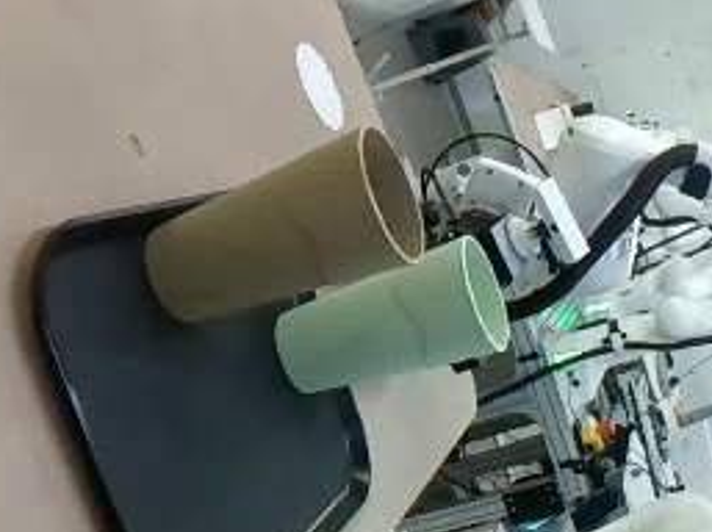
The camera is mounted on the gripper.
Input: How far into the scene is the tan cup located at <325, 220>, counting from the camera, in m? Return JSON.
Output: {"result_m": 0.552}
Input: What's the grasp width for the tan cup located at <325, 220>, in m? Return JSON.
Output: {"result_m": 0.069}
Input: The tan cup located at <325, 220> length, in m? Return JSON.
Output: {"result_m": 0.169}
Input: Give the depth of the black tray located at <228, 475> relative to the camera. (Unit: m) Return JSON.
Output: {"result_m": 0.638}
